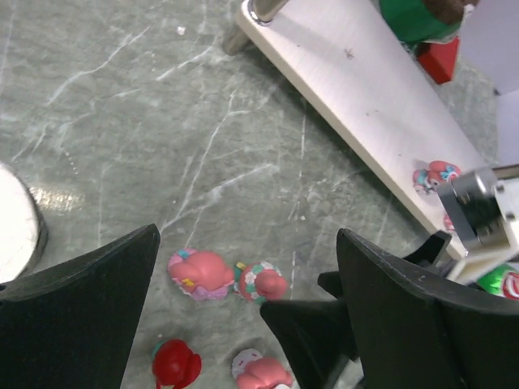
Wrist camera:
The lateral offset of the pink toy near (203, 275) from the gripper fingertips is 4 cm to the left.
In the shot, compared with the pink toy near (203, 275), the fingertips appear higher.
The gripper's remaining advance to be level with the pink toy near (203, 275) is 4 cm.
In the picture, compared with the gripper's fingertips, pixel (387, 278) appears lower.
